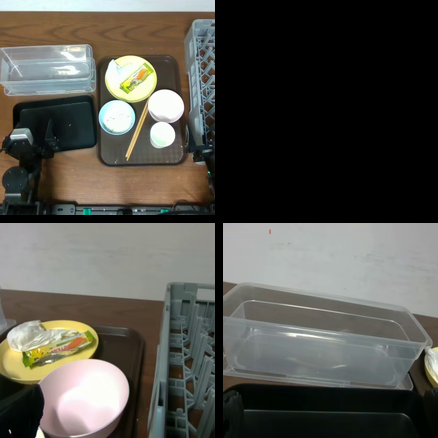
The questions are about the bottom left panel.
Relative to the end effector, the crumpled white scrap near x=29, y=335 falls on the left.
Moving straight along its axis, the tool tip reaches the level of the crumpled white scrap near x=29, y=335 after 25.8 cm.
